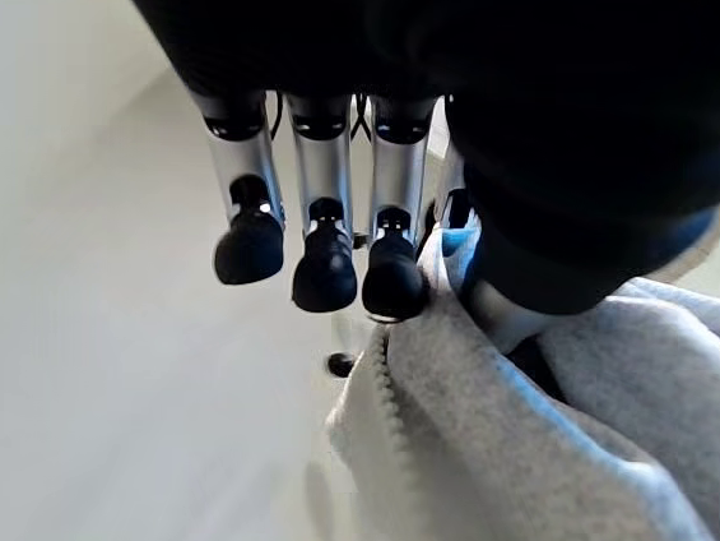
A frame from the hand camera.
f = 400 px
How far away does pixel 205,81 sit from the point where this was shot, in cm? 8.0 centimeters
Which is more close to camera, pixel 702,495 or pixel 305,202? pixel 702,495
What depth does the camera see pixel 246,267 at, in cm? 11.5 centimeters
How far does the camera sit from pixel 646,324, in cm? 8.7 centimeters
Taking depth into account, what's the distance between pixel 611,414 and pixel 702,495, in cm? 2.0 centimeters
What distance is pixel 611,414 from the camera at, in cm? 8.6 centimeters
